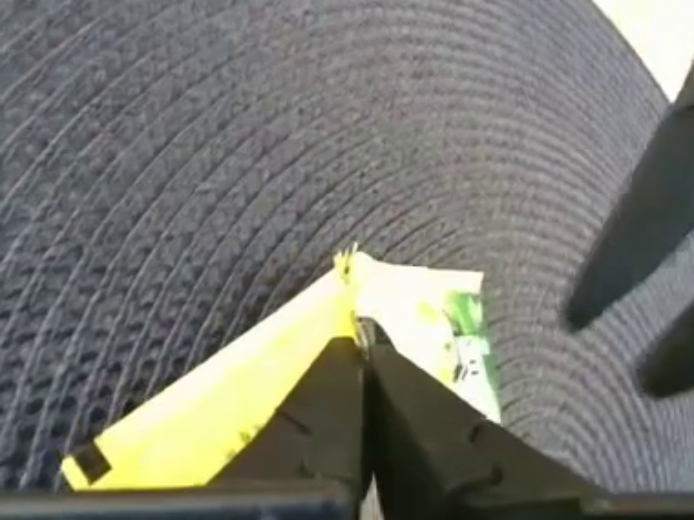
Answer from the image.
Question: Could you estimate how far the yellow packet seen at [220, 407] is from the camera? Reply in plain English.
Answer: From where the picture was taken, the yellow packet seen at [220, 407] is about 0.100 metres away.

Question: Could you estimate how far the spot at pixel [656, 260] is from the camera? Reply in plain English.
Answer: From where the picture was taken, the spot at pixel [656, 260] is about 0.084 metres away.

Question: Could you estimate how far the spot at pixel [55, 95] is from the camera? Reply in plain English.
Answer: From where the picture was taken, the spot at pixel [55, 95] is about 0.096 metres away.

Question: Could you estimate how far the spot at pixel [598, 108] is from the camera? Reply in plain English.
Answer: From where the picture was taken, the spot at pixel [598, 108] is about 0.217 metres away.

Question: Could you estimate how far the spot at pixel [50, 269] is from the camera? Reply in plain English.
Answer: From where the picture was taken, the spot at pixel [50, 269] is about 0.091 metres away.

